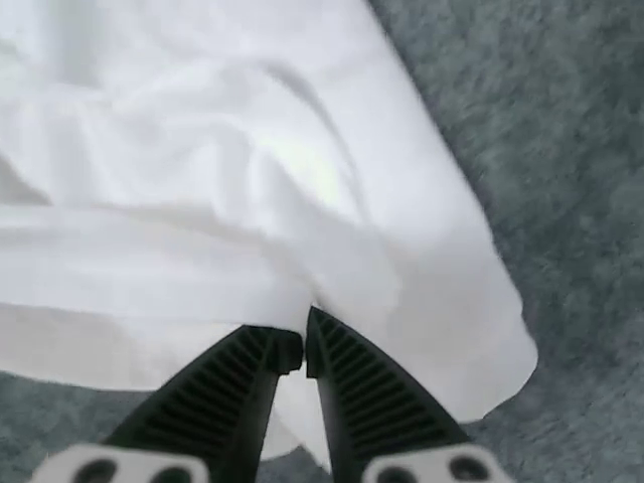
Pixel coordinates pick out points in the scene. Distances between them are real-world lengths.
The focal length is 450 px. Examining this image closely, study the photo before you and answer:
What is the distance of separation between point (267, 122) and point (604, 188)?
0.122m

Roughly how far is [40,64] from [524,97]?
5.81 inches

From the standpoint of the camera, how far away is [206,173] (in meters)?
0.135

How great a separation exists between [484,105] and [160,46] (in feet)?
0.333

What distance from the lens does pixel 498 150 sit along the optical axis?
0.156m

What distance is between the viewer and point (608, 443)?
20.5 cm

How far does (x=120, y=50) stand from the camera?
12.8cm

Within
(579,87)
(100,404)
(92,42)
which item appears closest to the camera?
(92,42)

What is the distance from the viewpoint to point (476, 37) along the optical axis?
0.143 meters

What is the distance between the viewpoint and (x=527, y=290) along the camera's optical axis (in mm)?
176

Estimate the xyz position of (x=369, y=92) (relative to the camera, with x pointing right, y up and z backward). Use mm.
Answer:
(11, 44, -134)

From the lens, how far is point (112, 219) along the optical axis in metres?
0.140

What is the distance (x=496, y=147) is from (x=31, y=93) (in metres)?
0.145

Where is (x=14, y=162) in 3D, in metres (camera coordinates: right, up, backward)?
(-0.094, 0.024, -0.135)

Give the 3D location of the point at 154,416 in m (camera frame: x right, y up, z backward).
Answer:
(-0.033, -0.032, -0.084)

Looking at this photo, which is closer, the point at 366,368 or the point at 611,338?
the point at 366,368

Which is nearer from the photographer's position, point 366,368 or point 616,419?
point 366,368

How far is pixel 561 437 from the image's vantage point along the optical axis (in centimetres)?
20.2

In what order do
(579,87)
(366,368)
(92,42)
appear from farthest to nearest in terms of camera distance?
(579,87)
(92,42)
(366,368)

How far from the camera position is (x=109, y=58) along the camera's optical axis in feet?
0.421

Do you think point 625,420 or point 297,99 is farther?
point 625,420

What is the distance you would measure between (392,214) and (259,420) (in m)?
0.073

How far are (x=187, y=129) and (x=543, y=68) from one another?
0.374 ft
